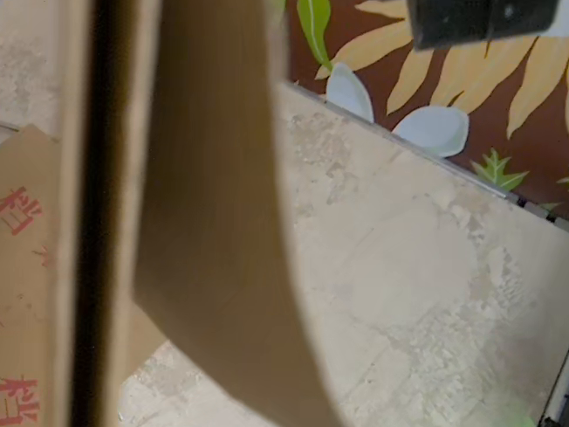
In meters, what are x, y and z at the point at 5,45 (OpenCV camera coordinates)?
(-0.329, -0.195, 0.672)

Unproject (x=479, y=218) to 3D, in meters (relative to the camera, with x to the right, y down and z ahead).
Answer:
(0.173, 0.010, 0.679)

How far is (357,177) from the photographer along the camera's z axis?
2.204 ft

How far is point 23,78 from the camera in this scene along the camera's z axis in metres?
0.639

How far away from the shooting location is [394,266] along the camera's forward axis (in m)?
0.606

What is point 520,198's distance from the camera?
2.555ft

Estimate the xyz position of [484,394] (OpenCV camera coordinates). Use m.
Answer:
(0.149, 0.139, 0.542)

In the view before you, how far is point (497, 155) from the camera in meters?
0.769

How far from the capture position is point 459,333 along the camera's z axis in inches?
22.70

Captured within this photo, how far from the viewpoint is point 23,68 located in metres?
0.651

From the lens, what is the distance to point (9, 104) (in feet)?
1.994

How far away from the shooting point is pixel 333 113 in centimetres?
73.1
